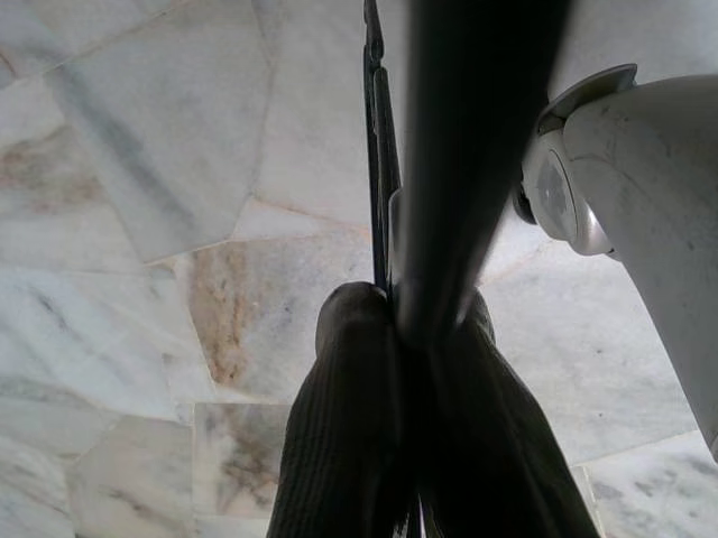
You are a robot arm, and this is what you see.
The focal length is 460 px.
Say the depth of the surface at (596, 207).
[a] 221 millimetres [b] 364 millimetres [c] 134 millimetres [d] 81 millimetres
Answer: a
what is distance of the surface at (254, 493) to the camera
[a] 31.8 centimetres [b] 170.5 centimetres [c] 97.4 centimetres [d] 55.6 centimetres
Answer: c
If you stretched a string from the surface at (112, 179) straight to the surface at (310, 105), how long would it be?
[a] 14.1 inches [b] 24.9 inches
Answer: a
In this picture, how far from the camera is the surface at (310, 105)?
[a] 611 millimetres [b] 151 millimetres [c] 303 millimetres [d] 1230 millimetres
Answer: a
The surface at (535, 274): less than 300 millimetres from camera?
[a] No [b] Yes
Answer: a
